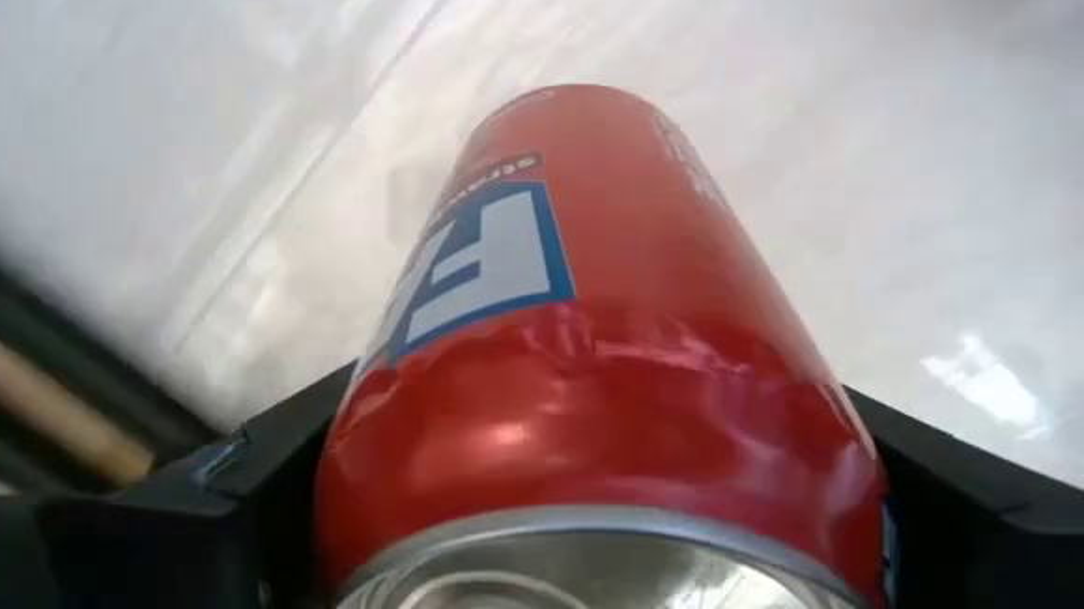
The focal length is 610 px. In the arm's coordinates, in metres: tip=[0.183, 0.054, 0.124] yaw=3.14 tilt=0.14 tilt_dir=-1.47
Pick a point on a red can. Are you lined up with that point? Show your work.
Red can: at (595, 432)
Spot straight below the gripper: (523, 256)
Offset right in the picture ≈ 0.000 m
Offset up in the picture ≈ 0.016 m (measured parallel to the ground, though from here the point appears below the landing spot)
Picture right, in the arm's axes = (cos(yaw), sin(yaw)) = (cos(3.14), sin(3.14)) = (-1.000, 0.002)
Picture up, in the arm's axes = (-sin(yaw), cos(yaw)) = (-0.002, -1.000)
Move = offset right * picture right + offset up * picture up = 0.000 * (-1.000, 0.002) + 0.016 * (-0.002, -1.000) = (0.000, -0.016) m
New position = tip + move = (0.183, 0.054) + (0.000, -0.016) = (0.183, 0.038) m
Length of the move = sqrt(0.000^2 + (-0.016)^2) = 0.016 m
Lined up (within 0.02 m)? 0.016 < 0.02, so yes
